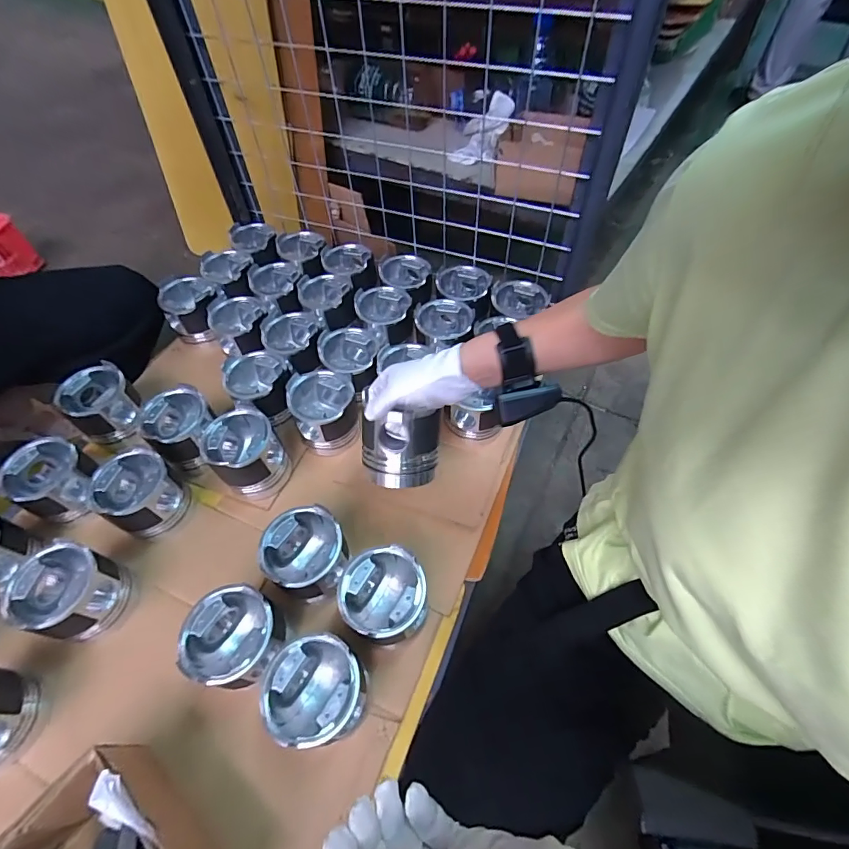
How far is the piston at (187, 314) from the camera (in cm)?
83.1
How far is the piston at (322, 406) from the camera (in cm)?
69.3
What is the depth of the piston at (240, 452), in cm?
65.5
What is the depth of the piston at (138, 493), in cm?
62.0
